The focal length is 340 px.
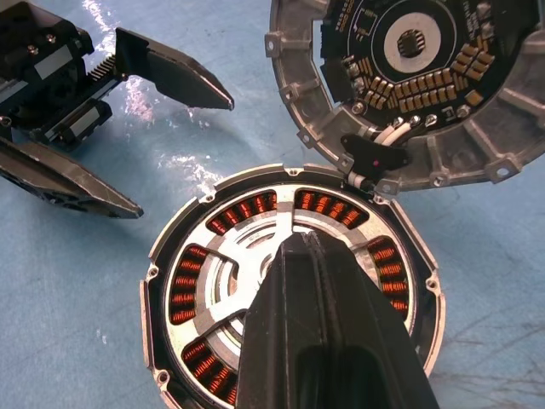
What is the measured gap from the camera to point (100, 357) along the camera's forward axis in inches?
5.30

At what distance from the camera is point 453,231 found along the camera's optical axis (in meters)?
0.147

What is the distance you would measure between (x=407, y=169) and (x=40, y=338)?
0.163 m

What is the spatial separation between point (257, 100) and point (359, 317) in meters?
0.178

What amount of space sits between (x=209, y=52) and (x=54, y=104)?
124 millimetres

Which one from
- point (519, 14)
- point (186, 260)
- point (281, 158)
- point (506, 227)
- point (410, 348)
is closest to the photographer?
point (410, 348)

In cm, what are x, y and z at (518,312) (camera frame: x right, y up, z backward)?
(9.3, -4.0, -12.6)

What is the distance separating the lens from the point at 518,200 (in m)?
0.152

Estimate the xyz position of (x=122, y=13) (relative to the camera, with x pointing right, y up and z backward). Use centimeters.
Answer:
(-13.6, 17.7, -30.3)

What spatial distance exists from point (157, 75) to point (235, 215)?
0.118 metres

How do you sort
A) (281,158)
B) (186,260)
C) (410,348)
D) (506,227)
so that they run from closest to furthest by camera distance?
(410,348) < (186,260) < (506,227) < (281,158)

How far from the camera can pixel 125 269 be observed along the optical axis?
15.5 centimetres

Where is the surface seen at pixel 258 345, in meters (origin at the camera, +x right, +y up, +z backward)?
(-0.002, -0.025, -0.061)

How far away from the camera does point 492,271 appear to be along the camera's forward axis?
13.6cm

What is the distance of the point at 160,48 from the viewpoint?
0.600ft

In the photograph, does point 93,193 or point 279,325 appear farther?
point 93,193

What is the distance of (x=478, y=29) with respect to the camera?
89mm

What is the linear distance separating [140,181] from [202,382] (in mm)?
121

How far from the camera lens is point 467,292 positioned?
0.132 m

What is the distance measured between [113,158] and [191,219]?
0.109 m

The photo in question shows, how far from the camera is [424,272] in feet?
0.338

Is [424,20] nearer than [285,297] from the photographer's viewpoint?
No

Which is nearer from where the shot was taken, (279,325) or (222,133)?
(279,325)
